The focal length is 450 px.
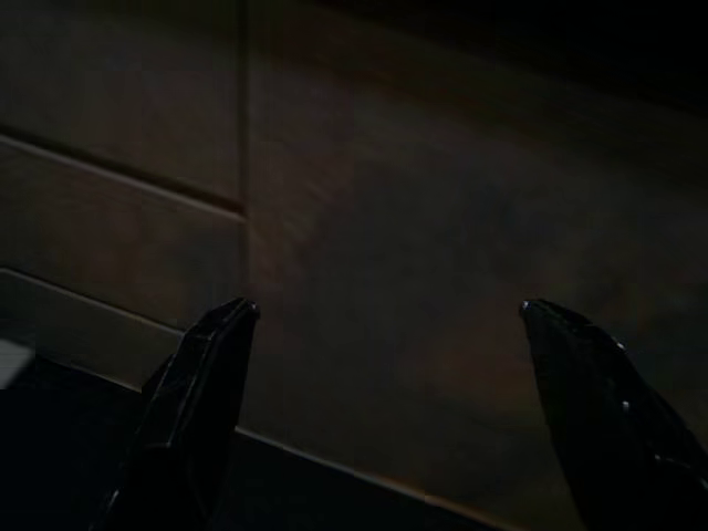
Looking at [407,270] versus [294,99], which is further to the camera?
[407,270]

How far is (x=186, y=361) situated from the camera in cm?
8.1

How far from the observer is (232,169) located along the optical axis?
0.367m

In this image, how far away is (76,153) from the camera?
40.7 cm

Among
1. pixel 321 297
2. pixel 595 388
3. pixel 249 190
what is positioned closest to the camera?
pixel 595 388

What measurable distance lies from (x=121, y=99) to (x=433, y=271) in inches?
11.15

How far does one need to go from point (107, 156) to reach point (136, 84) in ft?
0.300

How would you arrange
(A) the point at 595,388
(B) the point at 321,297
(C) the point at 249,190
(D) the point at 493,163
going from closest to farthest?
1. (A) the point at 595,388
2. (D) the point at 493,163
3. (C) the point at 249,190
4. (B) the point at 321,297

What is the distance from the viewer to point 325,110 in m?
0.308

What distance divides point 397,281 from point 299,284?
0.333 feet

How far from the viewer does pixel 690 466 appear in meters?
0.064

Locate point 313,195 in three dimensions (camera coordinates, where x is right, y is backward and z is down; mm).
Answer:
(-35, -362, -50)

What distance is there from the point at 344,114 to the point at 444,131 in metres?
0.067

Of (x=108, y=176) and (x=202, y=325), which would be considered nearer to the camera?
(x=202, y=325)

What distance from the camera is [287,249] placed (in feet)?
1.360

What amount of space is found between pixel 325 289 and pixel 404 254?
0.318 feet

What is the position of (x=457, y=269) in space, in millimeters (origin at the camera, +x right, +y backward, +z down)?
(82, -373, 9)

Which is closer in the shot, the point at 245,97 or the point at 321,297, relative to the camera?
the point at 245,97

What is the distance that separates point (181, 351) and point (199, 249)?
1.280 feet

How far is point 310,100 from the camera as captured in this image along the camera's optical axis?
1.004 ft

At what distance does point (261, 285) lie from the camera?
0.463 metres

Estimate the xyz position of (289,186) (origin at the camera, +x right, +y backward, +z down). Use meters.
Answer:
(-0.055, -0.363, -0.057)

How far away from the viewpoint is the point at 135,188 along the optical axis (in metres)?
0.418
